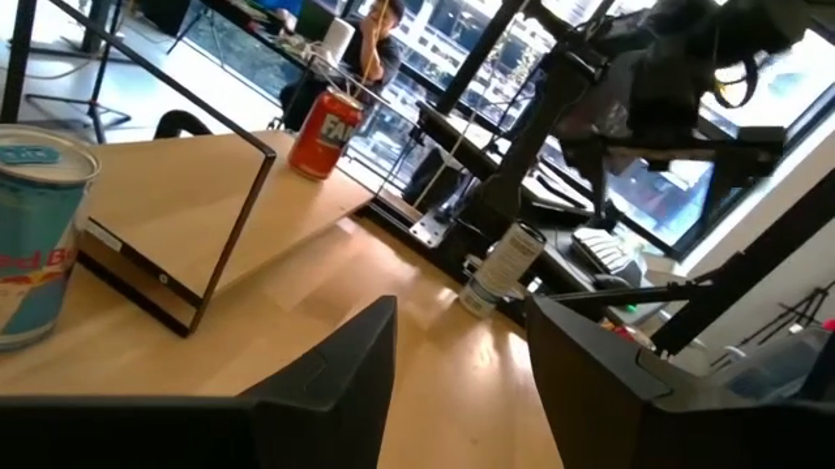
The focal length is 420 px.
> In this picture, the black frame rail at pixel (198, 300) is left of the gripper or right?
The answer is left.
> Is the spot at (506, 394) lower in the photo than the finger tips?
Yes.
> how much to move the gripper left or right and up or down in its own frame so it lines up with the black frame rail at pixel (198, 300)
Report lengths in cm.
You'd move 18.2 centimetres left and 10.0 centimetres down.
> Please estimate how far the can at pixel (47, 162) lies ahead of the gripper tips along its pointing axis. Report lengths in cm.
Around 12.5 centimetres forward.
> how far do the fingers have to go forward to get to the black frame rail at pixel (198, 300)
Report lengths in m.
Roughly 0.191 metres.
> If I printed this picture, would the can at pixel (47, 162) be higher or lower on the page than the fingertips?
In the picture, the can at pixel (47, 162) appears higher than the fingertips.
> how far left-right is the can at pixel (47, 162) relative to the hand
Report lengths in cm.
Maybe 20.9 centimetres left.
